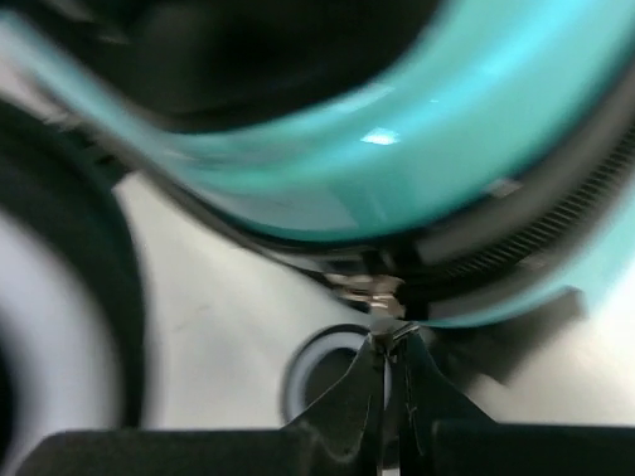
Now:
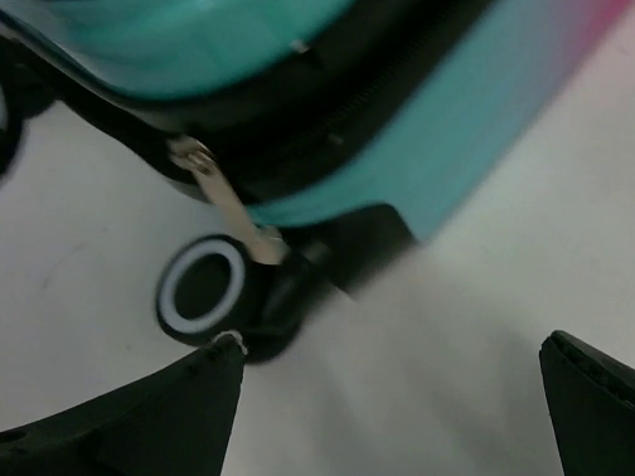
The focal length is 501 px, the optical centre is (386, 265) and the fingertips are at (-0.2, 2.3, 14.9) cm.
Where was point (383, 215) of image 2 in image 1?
[560, 305]
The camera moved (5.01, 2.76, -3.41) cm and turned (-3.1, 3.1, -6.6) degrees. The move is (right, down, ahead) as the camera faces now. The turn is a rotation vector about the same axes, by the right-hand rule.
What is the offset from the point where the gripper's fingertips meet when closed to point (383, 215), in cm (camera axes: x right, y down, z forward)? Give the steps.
In image 1: (560, 305)
Lens distortion: small
With the camera's turn undone = (560, 305) rotated by (3.1, -3.1, 6.6) degrees = (526, 295)
Disparity in x = 526 - 383 = 143 px
Pixels from centre = 526 - 386 = 140 px
Depth = (focal length * move right - pixels from centre * move ahead) / disparity = (501 * 5.01 - 140 * (-3.41)) / 143 = (2510.01 - (-477.4)) / 143 = 2987.41 / 143 = 20.9 cm
Right of the camera = (x - centre x) * depth / focal length = (383 - 386) * 20.9 / 501 = -0.1 cm
Down from the camera = (y - centre y) * depth / focal length = (215 - 265) * 20.9 / 501 = -2.1 cm
From the fingertips = (right, down, depth) - fingertips = (-0.1, -2.1, 20.9) - (-0.2, 2.3, 14.9) = (0.1, -4.4, 6.0) cm
Is that point where the fingertips would close? no
